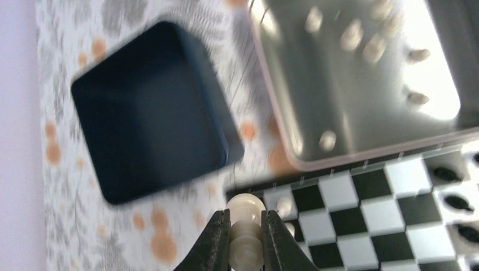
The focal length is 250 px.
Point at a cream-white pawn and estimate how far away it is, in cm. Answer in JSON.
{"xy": [351, 36], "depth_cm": 25.0}
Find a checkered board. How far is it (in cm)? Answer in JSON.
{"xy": [383, 217], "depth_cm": 23.9}
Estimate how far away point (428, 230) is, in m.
0.23
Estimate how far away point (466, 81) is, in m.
0.22
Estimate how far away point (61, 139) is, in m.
0.42
